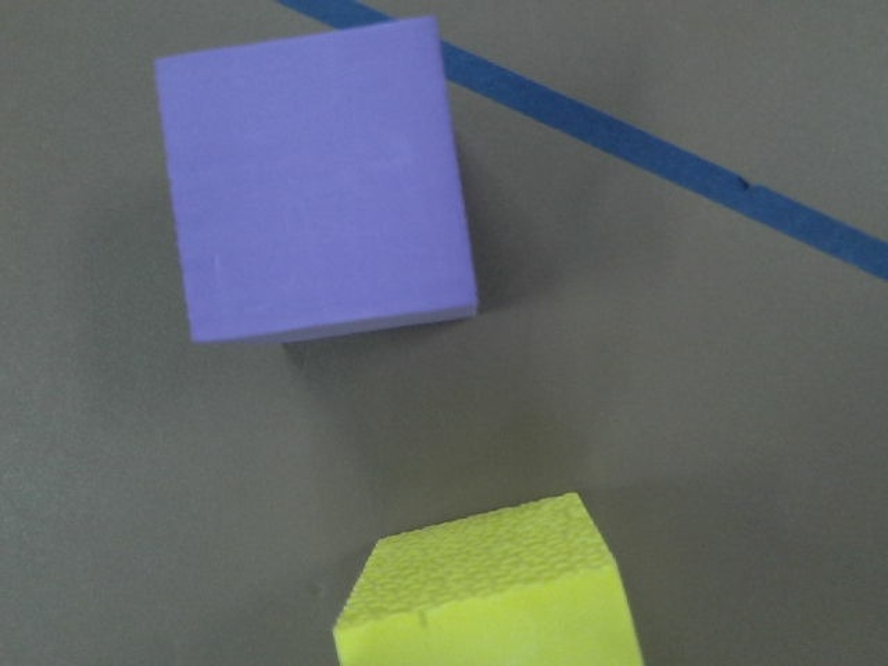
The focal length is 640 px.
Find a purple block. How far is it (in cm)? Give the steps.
Location: (312, 179)
Opposite edges: (172, 206), (459, 165)
Apparent size = √((459 − 172)² + (206 − 165)²) = 290 px
Real size ≈ 6.0 cm
Distance = focal length × real size ÷ apparent size = 640 × 6.0 ÷ 290 = 13.2 cm
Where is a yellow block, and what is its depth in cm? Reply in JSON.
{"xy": [486, 597], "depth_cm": 12.1}
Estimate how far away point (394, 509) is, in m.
0.196
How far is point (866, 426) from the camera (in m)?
0.188
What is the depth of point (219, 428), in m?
0.199
